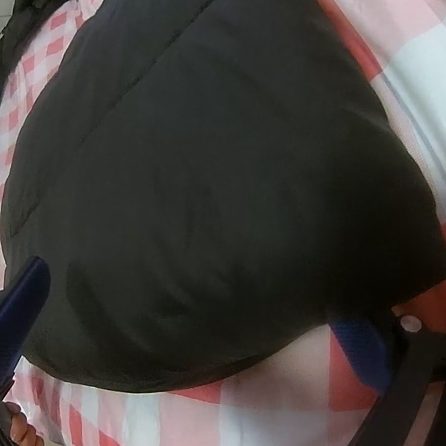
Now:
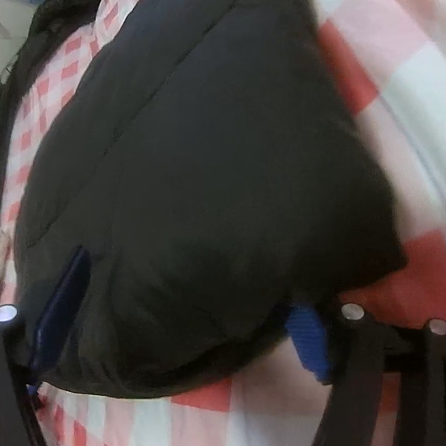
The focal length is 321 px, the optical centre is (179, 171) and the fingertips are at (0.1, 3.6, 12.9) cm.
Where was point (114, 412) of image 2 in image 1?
[107, 400]
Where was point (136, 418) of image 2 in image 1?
[127, 406]
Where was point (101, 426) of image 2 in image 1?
[95, 413]
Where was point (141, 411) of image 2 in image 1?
[132, 399]
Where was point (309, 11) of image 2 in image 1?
out of view
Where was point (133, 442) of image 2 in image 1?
[126, 430]
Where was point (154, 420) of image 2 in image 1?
[144, 409]
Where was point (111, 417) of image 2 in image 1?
[105, 405]
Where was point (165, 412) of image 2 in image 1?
[154, 402]
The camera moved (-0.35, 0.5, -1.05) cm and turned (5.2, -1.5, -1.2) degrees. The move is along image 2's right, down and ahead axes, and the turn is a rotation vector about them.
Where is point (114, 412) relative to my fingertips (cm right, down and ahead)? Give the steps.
Match in image 1: (107, 400)
Lens distortion: too large to triangulate
Depth ≈ 18.8 cm
Right of the camera ≈ -5.0 cm
Down from the camera ≈ 18.3 cm
From the fingertips = (right, down, depth) − fingertips = (-5.0, 18.3, 18.8) − (0.1, 3.6, 12.9) = (-5.1, 14.7, 5.9) cm
Between the fingers? no
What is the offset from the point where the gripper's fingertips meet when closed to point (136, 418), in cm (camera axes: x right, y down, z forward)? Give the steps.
Match in image 1: (127, 406)
Lens distortion: too large to triangulate
Depth ≈ 16.6 cm
Right of the camera ≈ -2.9 cm
Down from the camera ≈ 16.6 cm
From the fingertips = (right, down, depth) − fingertips = (-2.9, 16.6, 16.6) − (0.1, 3.6, 12.9) = (-3.0, 13.0, 3.7) cm
Between the fingers? no
